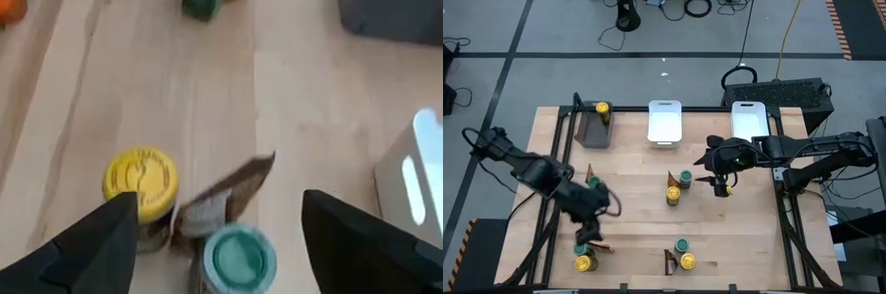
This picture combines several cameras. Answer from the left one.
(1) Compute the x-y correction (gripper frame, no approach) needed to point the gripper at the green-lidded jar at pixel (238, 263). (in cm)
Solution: Just 2.3 centimeters right and 9.3 centimeters down.
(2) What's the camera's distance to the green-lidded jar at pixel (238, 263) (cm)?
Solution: It's roughly 23.0 centimeters from the lens.
